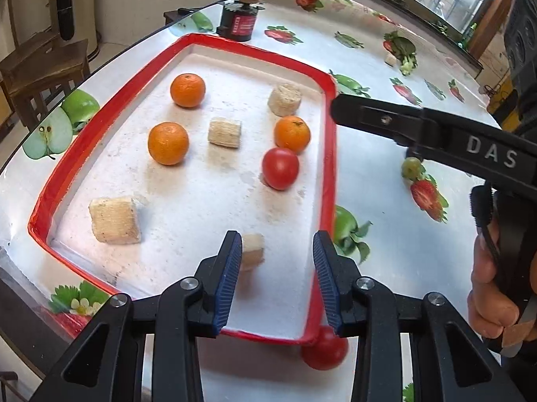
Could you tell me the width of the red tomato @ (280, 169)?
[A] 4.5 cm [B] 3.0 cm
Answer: [B]
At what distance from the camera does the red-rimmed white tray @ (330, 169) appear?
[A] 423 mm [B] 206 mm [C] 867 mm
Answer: [B]
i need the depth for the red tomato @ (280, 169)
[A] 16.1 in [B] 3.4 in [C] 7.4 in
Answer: [C]
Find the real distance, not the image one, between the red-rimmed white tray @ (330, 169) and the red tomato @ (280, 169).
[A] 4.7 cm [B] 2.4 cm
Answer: [A]
